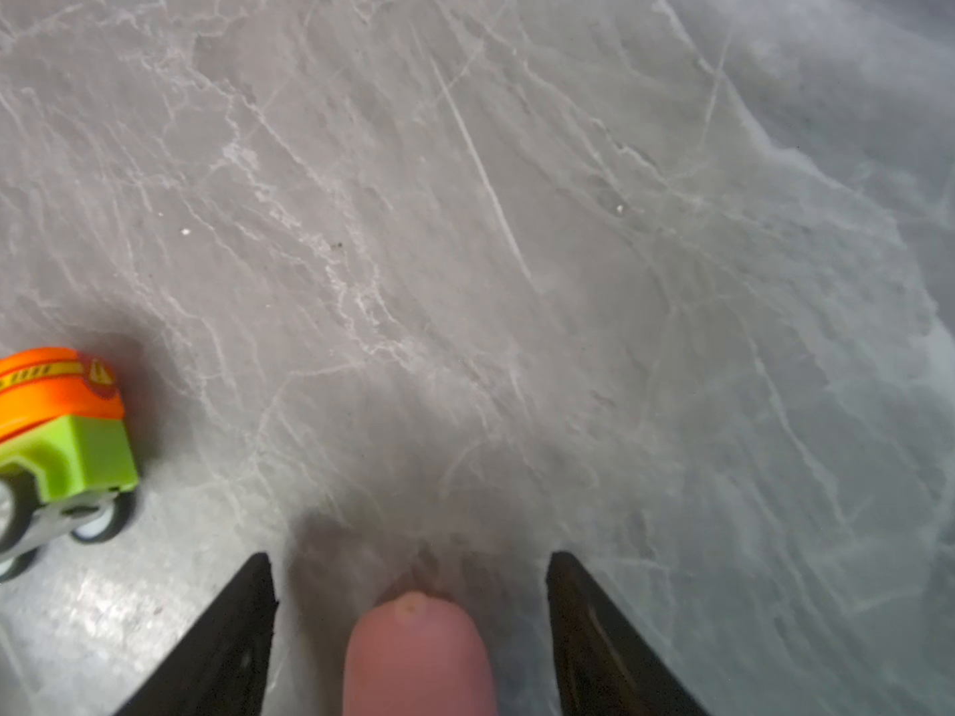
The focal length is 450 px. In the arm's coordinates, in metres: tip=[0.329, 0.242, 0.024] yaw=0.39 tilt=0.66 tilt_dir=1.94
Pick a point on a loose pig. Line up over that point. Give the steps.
Loose pig: at (415, 660)
Going straight down, the gripper lands at: (414, 562)
Error right in the image ≈ 0.000 m
Error up in the image ≈ -0.009 m
Image right, in the arm's axes = (cos(yaw), sin(yaw)) = (cos(0.39), sin(0.39)) = (0.925, 0.380)
Image up, in the arm's axes = (-sin(yaw), cos(yaw)) = (-0.380, 0.925)
Move = error right · image right + error up · image up = 0.000 · (0.925, 0.380) + (-0.009) · (-0.380, 0.925) = (0.003, -0.008) m
Goal = tip + move = (0.329, 0.242) + (0.003, -0.008) = (0.332, 0.234) m
Length of the move = √(0.003² + (-0.008)²) = 0.009 m
Lined up already (within 0.02 m)? 0.009 < 0.02, so yes
